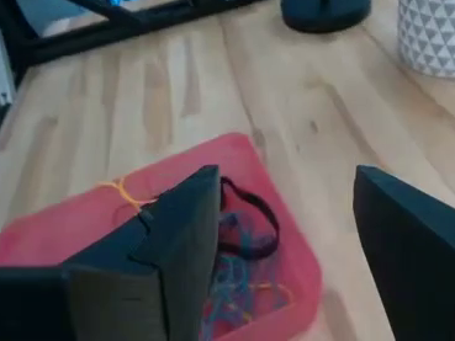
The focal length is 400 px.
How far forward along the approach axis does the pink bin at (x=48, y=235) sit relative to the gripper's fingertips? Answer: About 223 millimeters.
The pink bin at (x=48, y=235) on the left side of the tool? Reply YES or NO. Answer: YES
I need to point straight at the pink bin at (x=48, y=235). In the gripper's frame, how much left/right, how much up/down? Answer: 210 millimeters to the left; 184 millimeters down.
